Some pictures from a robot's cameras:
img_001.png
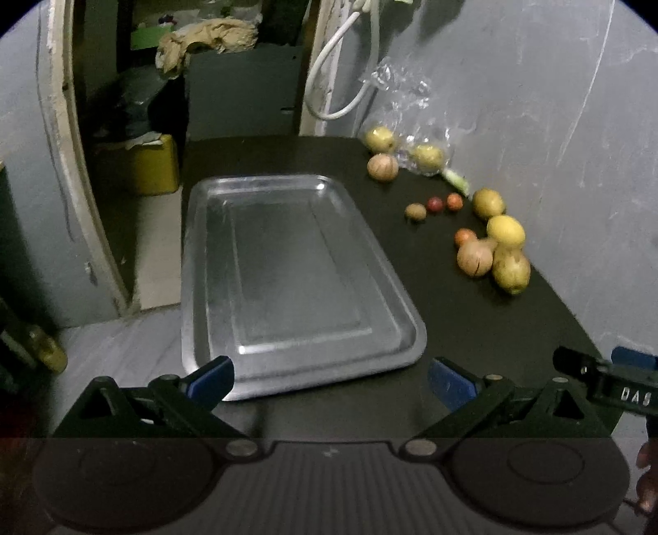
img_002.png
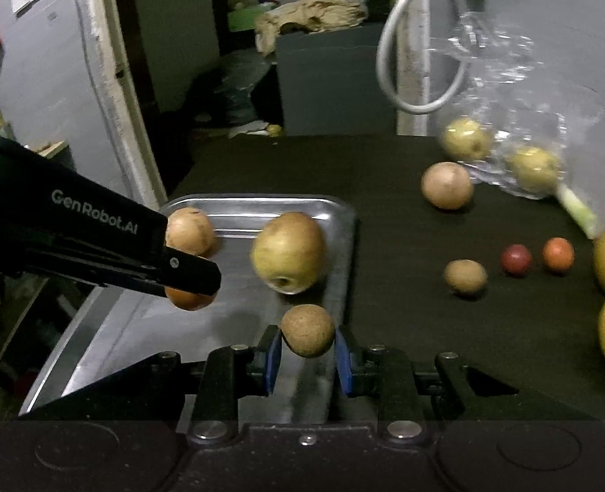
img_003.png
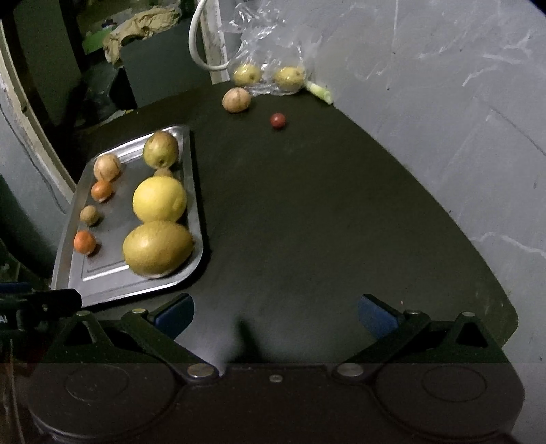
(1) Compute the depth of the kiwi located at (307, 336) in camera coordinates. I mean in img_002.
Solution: 0.139 metres
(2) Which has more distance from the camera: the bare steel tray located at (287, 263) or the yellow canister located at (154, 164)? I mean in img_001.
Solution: The yellow canister
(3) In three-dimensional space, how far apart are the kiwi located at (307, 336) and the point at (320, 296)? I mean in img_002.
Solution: 0.102 metres
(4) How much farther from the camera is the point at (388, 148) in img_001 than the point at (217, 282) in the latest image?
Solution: 0.305 metres
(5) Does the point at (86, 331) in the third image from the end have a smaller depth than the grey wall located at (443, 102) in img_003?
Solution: No
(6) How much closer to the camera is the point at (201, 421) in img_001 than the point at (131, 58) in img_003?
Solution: 0.729 metres
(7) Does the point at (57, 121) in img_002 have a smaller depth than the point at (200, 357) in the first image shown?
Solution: No
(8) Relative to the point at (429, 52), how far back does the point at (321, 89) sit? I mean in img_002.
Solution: 0.449 metres
